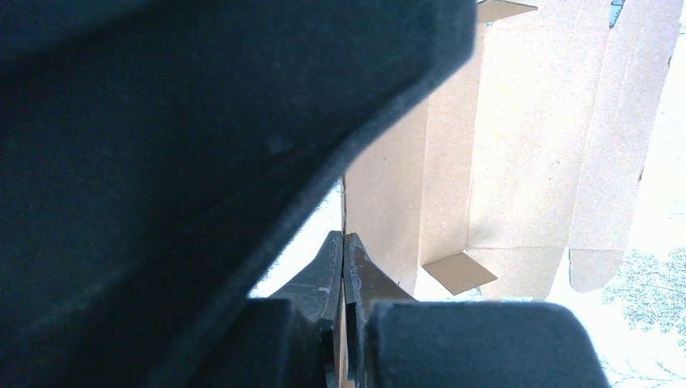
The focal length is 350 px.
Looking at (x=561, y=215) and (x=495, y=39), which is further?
(x=561, y=215)

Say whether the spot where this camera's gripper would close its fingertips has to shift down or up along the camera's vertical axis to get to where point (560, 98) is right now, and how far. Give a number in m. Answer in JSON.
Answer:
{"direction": "up", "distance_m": 0.099}

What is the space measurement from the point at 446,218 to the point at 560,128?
12.1 cm

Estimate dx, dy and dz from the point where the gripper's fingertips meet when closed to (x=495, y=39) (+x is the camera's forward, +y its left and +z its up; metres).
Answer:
(0.113, -0.113, 0.138)

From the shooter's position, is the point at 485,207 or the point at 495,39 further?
the point at 485,207

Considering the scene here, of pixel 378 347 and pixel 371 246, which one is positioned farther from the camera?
pixel 371 246

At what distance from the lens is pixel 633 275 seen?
0.299 meters

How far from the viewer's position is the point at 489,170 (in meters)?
0.288

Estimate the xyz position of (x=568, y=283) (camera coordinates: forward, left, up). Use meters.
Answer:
(0.307, -0.196, -0.076)

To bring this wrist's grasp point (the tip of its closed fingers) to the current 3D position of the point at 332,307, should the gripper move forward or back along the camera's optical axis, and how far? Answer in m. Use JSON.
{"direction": "back", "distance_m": 0.075}

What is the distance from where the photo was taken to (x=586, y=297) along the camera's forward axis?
11.95 inches

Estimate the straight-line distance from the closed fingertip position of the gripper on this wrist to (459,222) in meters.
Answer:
0.172

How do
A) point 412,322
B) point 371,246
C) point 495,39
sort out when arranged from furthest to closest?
point 495,39
point 371,246
point 412,322

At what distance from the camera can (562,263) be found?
30.6cm

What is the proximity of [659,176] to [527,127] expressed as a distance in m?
0.123

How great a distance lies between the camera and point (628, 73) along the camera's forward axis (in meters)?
0.283

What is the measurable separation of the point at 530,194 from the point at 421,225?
0.108 m

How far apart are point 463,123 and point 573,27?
0.377 feet

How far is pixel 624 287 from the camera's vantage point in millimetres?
301

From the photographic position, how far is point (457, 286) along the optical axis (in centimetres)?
26.7

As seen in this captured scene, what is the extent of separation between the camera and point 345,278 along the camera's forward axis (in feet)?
0.315

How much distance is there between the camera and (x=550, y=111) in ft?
0.925

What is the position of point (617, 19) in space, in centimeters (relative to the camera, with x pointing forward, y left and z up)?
(27.2, -21.4, 14.1)

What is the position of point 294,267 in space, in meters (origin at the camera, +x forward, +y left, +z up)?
(0.312, 0.047, -0.062)

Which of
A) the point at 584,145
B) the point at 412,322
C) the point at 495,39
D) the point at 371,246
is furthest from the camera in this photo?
the point at 584,145

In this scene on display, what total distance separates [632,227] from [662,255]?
0.036 metres

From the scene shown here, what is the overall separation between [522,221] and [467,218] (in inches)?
1.94
